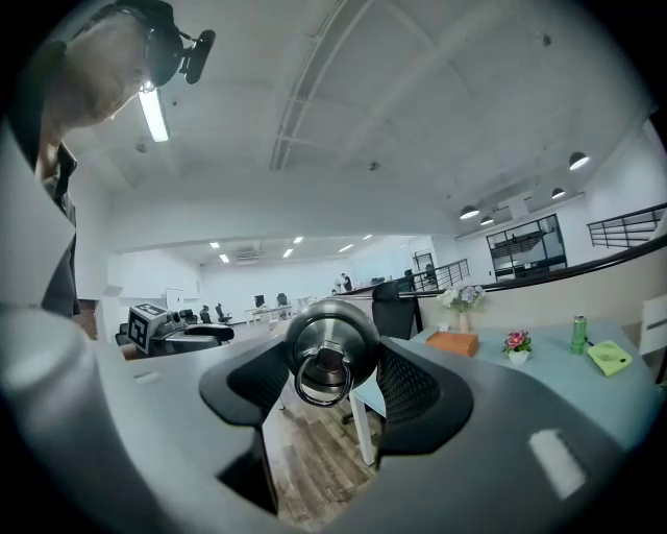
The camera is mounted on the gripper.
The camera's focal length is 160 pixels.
Q: How far is the ringed lid at [331, 349] from me, looking through this camera? Tell me briefly.
A: Depth: 0.08 meters.
Q: What's the straight distance from the ringed lid at [331, 349] over to the point at [229, 140]? Tell me briefly.
A: ~2.83 meters
Q: Quick one: how much further out is the point at [456, 222] than the point at [229, 140]? Answer in a sentence.
A: The point at [456, 222] sits 3.91 meters further back.
Q: In this image, which is closer: the point at [456, 292] or the point at [280, 152]? Tell me briefly.
A: The point at [456, 292], I think.
